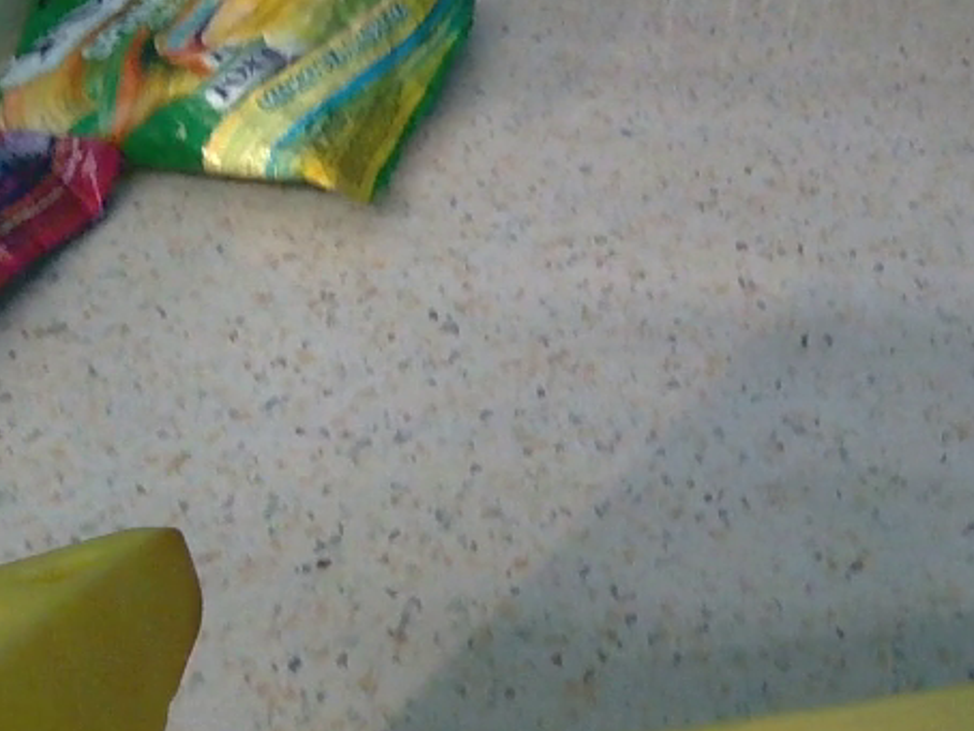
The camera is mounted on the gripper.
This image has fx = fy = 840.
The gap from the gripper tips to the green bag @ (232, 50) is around 22.1 centimeters.
